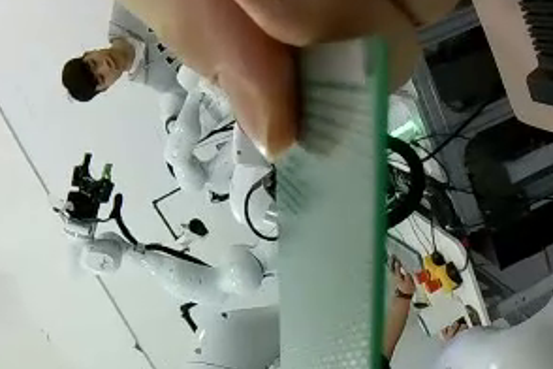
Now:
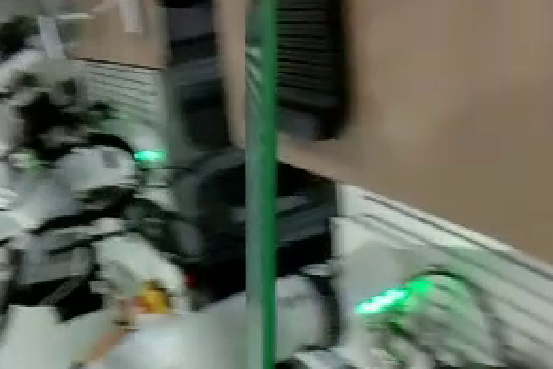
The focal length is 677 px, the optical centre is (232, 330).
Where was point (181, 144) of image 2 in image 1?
[438, 106]
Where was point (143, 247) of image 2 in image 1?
[421, 222]
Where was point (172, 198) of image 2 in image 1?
[439, 167]
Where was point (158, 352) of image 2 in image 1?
out of view
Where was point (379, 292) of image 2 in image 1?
out of view
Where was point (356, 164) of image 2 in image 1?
out of view
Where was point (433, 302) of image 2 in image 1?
out of view
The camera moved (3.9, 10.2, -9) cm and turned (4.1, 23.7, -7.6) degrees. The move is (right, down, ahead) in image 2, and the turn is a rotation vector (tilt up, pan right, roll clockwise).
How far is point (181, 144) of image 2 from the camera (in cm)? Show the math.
Match in image 1: (438, 106)
Lens distortion: too large to triangulate
Depth by eye ≈ 189.7 cm
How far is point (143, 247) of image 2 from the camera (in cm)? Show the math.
Match in image 1: (421, 222)
Lens distortion: too large to triangulate
Depth by eye ≈ 234.9 cm
